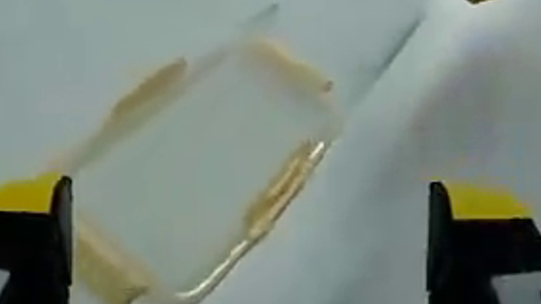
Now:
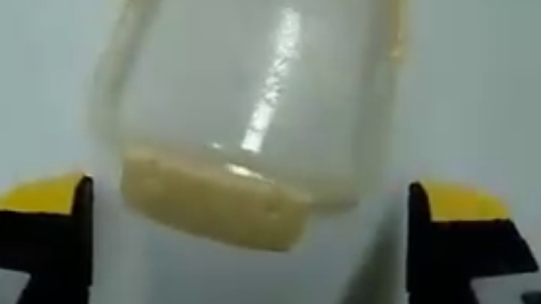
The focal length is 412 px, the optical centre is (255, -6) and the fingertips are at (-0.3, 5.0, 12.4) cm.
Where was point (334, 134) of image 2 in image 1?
[182, 259]
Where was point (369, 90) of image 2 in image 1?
[223, 247]
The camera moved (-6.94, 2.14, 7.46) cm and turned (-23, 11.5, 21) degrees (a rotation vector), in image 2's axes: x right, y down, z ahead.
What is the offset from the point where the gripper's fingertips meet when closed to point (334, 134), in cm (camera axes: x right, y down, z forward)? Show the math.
Same point in image 1: (182, 259)
Lens distortion: noticeable, but triangulation still works here
With the camera's turn undone = (182, 259) rotated by (23, -11.5, -21) degrees = (174, 93)
Parallax in x = 174 - 334 = -160 px
Pixels from centre = 174 - 255 = -81 px
Depth = (focal length · move right - pixels from centre · move ahead) / parallax = (412 · (-6.94) - (-81) · 7.46) / (-160) = (-2859.28 - (-604.26)) / (-160) = -2255.02 / (-160) = 14.1 cm
Right of the camera ≈ 2.9 cm
Down from the camera ≈ 5.1 cm
Offset = (right, down, depth) - fingertips = (2.9, 5.1, 14.1) - (-0.3, 5.0, 12.4) = (3.2, 0.1, 1.7) cm
If I closed now, would that point be between the fingertips? no
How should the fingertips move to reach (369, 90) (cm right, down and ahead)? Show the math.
Same point in image 1: (223, 247)
Lens distortion: noticeable, but triangulation still works here
With the camera's turn undone = (223, 247) rotated by (23, -11.5, -21) degrees = (203, 70)
Parallax in x = 203 - 369 = -166 px
Pixels from centre = 203 - 255 = -52 px
Depth = (focal length · move right - pixels from centre · move ahead) / parallax = (412 · (-6.94) - (-52) · 7.46) / (-166) = (-2859.28 - (-387.92)) / (-166) = -2471.36 / (-166) = 14.9 cm
Right of the camera ≈ 4.3 cm
Down from the camera ≈ 3.6 cm
Offset = (right, down, depth) - fingertips = (4.3, 3.6, 14.9) - (-0.3, 5.0, 12.4) = (4.6, -1.4, 2.5) cm
If I closed now, would that point be between the fingertips? no
